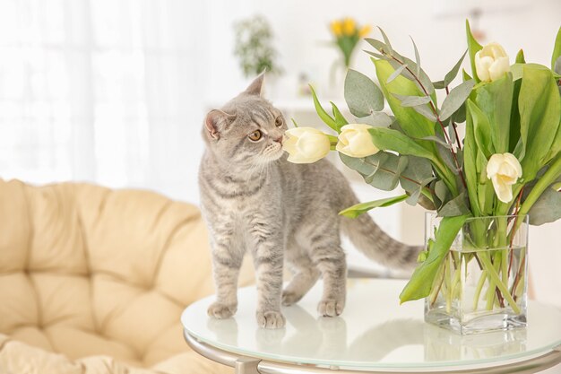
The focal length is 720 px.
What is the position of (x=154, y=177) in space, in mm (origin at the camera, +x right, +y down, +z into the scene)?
(-896, -70, 5156)

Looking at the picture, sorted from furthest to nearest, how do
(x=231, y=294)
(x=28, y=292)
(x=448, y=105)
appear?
(x=28, y=292)
(x=231, y=294)
(x=448, y=105)

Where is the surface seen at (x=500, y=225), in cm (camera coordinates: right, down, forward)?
(36, 6, 117)

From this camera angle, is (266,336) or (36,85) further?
(36,85)

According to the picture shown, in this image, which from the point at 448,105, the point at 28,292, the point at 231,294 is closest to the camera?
the point at 448,105

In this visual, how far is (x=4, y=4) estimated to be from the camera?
451 cm

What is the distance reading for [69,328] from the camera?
2.28 metres

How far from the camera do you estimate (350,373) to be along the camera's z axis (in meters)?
1.11

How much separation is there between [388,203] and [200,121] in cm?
424

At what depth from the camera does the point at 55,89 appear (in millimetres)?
4746

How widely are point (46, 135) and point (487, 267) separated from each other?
13.3ft

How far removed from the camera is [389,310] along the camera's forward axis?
1.45 m

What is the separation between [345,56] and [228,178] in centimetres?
316

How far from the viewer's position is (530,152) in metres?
1.14

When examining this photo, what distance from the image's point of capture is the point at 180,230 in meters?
2.37

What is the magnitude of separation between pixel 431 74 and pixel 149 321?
2.60 metres

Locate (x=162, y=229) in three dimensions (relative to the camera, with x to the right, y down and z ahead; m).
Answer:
(-0.39, 0.14, 2.38)

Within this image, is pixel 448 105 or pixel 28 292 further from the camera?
pixel 28 292

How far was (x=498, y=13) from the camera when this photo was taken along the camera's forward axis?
382cm

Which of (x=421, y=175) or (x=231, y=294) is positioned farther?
(x=231, y=294)

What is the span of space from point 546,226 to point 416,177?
2.58 m

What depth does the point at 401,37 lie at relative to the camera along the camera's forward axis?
4.40m

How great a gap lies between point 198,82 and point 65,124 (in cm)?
105
